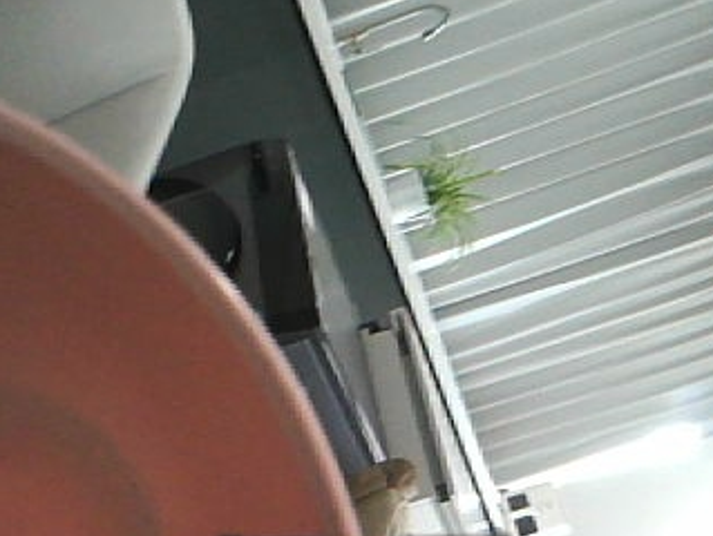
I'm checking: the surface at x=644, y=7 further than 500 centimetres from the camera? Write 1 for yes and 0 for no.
0

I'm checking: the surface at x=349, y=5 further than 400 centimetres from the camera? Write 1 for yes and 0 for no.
0

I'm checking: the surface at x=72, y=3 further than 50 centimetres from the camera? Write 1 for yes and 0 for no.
1

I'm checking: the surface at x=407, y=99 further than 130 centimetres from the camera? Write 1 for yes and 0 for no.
1

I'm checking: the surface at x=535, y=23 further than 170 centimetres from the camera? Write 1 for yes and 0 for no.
1

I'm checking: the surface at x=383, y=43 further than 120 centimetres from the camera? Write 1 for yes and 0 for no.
1

